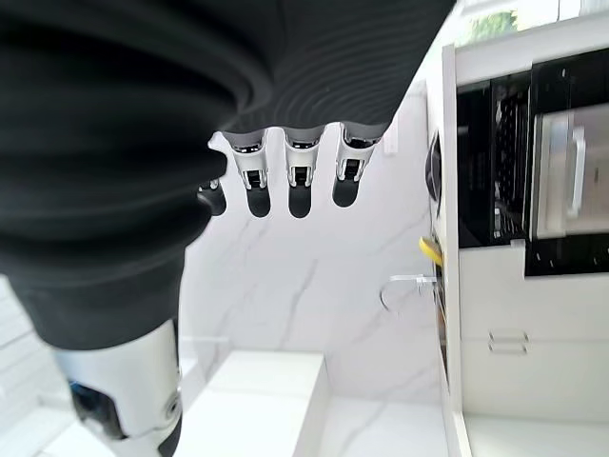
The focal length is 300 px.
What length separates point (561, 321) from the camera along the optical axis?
3.599 ft

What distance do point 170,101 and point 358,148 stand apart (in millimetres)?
123

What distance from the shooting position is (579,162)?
28.02 inches

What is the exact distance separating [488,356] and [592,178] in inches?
31.75

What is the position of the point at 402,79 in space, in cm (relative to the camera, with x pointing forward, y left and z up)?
(9.4, -3.5, 5.1)

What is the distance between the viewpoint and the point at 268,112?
3.74 inches

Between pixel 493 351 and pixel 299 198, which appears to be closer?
pixel 299 198

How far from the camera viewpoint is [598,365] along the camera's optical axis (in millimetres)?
1094

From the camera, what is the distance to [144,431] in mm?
66

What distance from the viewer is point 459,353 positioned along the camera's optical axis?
1.235m

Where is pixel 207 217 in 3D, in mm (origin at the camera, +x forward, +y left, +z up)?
(67, 18, 6)

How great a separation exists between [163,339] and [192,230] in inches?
0.95

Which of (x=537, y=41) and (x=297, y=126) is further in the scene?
(x=537, y=41)

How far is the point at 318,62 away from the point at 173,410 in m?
0.092

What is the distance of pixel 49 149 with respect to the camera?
4.0cm

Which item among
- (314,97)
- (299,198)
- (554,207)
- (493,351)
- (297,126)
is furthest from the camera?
(493,351)

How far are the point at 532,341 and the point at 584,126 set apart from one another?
82.7 centimetres

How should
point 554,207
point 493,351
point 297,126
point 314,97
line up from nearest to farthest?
point 314,97 < point 297,126 < point 554,207 < point 493,351

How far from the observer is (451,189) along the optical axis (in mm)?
1043

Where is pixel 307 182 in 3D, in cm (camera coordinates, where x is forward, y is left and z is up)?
(18.2, -1.1, 3.7)

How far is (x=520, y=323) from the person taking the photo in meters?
1.147

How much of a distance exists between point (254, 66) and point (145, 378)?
65mm
